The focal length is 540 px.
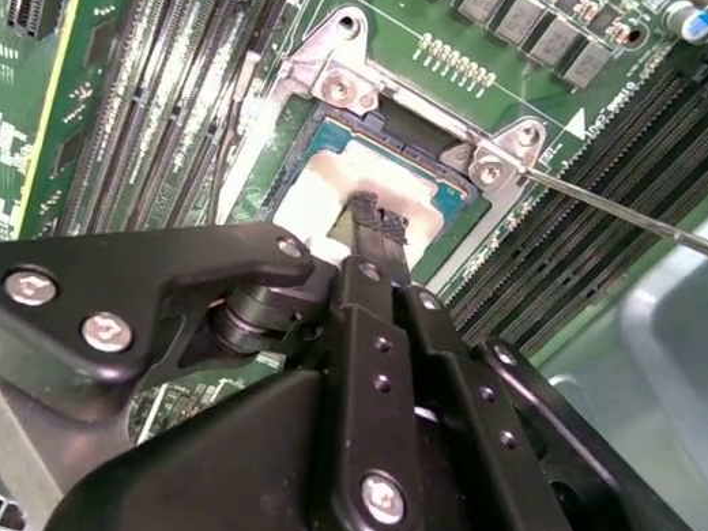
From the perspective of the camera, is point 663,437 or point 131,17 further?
point 663,437

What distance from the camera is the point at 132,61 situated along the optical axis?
5.20 inches

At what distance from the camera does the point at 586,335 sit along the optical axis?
187mm

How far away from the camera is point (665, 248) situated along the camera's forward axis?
17.0 centimetres

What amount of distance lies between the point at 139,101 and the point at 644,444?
0.543 feet

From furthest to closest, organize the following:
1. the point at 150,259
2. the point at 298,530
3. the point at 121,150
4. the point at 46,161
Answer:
the point at 121,150
the point at 46,161
the point at 150,259
the point at 298,530

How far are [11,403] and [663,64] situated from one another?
0.509 ft

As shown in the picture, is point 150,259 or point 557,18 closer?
point 150,259

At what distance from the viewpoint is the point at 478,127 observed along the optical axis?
0.15m

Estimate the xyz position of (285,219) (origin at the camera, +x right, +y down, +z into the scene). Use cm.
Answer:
(-2.0, -1.3, 15.5)

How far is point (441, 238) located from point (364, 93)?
53mm

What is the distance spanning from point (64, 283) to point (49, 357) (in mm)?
13

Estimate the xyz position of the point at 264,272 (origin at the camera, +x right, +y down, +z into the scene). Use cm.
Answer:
(-1.7, 0.1, 10.3)

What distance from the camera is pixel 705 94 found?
0.455ft

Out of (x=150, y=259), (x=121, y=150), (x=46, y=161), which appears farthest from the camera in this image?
(x=121, y=150)

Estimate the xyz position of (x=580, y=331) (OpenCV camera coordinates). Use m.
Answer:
(0.077, 0.023, 0.188)

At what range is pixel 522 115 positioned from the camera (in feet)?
0.48

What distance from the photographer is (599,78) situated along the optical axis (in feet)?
0.46

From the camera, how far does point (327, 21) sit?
130mm

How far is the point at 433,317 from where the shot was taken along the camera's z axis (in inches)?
4.75

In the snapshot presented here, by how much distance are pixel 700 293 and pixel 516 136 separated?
73 millimetres

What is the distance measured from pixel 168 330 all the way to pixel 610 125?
0.407ft

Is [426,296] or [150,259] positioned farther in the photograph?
[426,296]
